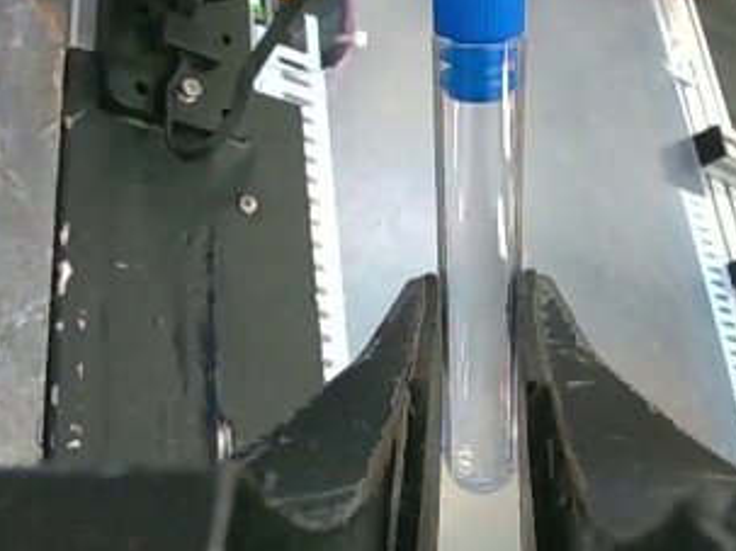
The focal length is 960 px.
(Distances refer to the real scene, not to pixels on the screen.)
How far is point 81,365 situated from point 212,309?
0.191 ft

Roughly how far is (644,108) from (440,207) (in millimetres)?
616

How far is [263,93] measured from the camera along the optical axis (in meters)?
0.448

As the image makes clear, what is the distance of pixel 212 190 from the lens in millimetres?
411

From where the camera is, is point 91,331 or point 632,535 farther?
point 91,331

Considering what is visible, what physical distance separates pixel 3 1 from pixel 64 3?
1.00 inches

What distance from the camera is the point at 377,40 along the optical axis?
0.520m

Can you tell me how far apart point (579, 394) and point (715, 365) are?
59.0 cm

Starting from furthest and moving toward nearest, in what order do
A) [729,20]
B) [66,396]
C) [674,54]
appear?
[729,20] → [674,54] → [66,396]

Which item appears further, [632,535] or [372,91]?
[372,91]

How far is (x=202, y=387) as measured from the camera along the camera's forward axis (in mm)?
378

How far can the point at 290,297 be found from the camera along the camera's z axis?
418mm

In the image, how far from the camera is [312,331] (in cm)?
41.9

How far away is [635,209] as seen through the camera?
2.103ft

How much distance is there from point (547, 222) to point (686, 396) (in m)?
0.148

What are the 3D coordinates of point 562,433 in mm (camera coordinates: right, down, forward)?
(17, 14, 85)

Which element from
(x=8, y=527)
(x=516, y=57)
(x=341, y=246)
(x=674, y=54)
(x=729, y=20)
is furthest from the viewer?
(x=729, y=20)

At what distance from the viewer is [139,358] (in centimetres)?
36.5

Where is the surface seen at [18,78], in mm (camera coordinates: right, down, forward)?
(-131, -75, 372)

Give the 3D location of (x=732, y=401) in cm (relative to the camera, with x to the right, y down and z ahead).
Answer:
(24.9, 8.7, 63.6)

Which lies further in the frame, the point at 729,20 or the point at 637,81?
the point at 729,20

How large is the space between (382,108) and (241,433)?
201mm

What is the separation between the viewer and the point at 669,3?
81.1cm
